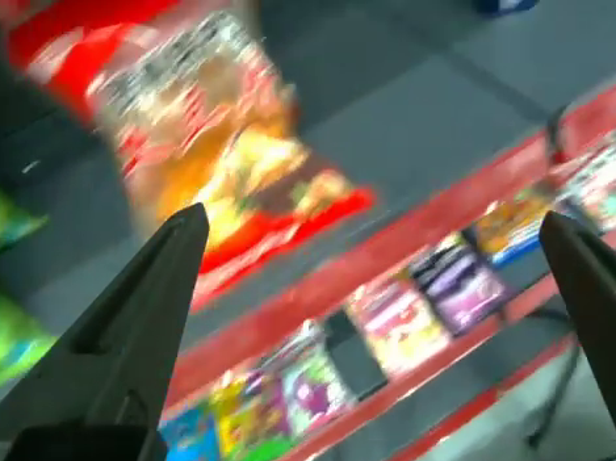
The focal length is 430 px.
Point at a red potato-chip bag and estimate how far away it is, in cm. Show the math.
Location: (154, 65)
Opposite edges: (122, 169), (268, 61)
Size in the image = √((268 − 122)² + (169 − 61)²) = 182 px
Real size ≈ 14.0 cm
Distance from the camera = focal length × real size / size in the image = 430 × 14.0 / 182 = 33.1 cm
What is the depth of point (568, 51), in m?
0.393
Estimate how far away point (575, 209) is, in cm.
76.0
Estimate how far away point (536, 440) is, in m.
1.046
